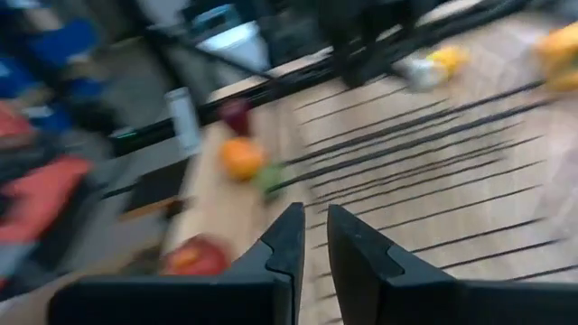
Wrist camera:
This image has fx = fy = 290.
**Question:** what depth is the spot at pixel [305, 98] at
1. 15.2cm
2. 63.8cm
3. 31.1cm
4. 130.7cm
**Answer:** 2.

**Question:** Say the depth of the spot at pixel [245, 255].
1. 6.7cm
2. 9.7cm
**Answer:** 1.

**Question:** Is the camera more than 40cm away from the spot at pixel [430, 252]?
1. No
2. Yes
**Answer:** 1.

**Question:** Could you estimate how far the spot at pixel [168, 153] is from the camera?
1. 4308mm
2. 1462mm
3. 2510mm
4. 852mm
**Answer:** 3.

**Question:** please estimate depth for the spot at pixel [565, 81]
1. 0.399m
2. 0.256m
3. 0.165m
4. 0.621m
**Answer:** 1.

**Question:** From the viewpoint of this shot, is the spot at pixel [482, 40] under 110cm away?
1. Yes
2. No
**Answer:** 1.

